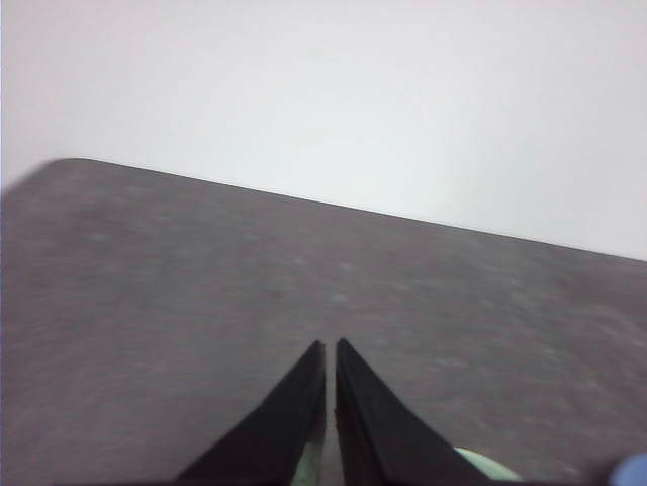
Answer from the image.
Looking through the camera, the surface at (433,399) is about 0.44 m away.
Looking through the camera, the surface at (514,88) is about 0.71 m away.
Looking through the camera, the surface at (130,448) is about 0.33 m away.
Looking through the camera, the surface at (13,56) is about 0.62 m away.
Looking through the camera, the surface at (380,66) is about 0.68 m away.
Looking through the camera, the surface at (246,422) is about 0.08 m away.
